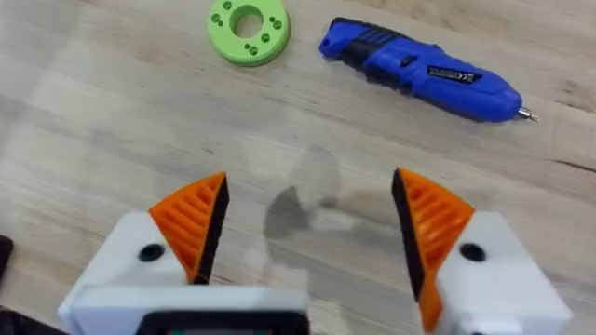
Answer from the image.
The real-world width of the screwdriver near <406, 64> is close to 0.050 meters.
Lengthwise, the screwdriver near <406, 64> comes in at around 0.229 meters.
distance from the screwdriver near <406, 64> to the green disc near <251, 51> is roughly 0.163 meters
